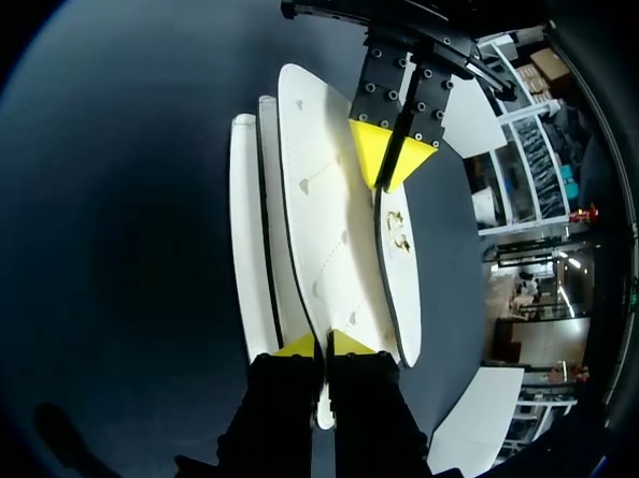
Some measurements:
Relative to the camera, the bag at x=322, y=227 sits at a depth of 4.7 inches.
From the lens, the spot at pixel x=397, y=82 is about 4.4 inches away.
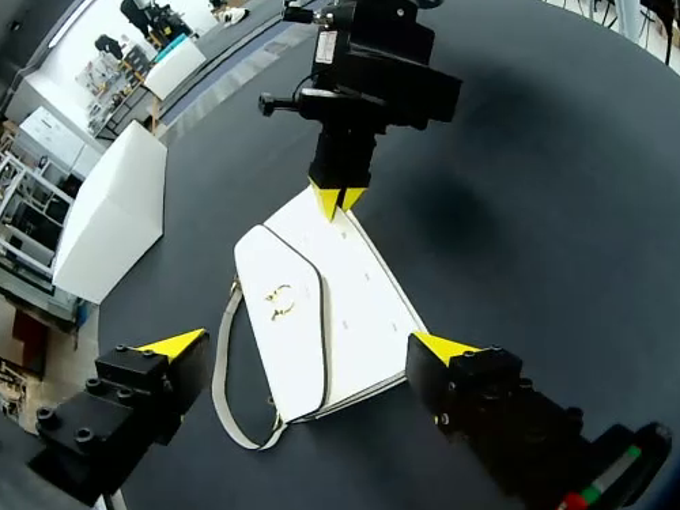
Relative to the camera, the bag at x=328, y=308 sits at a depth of 9.5 inches.
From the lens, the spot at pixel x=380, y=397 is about 9.1 inches away.
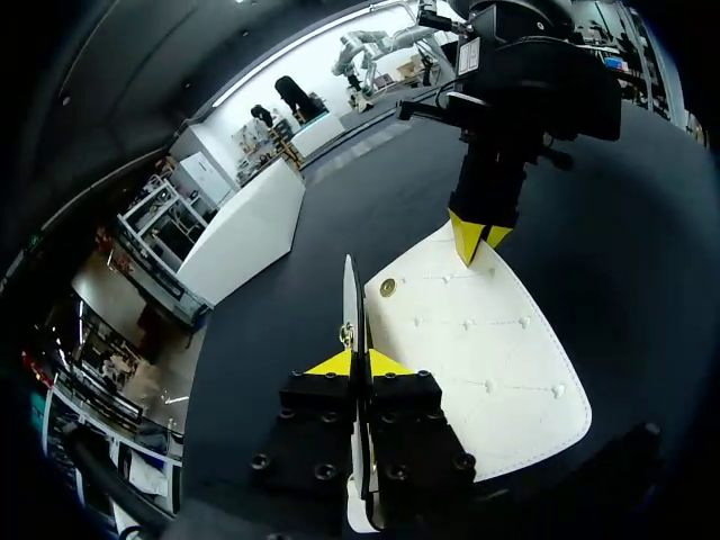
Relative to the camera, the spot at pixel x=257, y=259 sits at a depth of 19.9 inches.
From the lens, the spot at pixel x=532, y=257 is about 7.8 inches away.
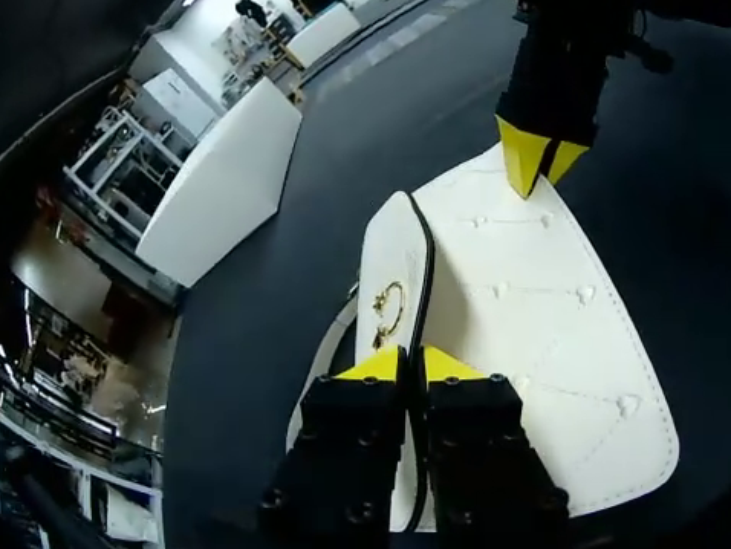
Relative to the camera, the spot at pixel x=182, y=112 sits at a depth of 155.0 inches.
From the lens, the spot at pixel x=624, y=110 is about 7.3 inches away.
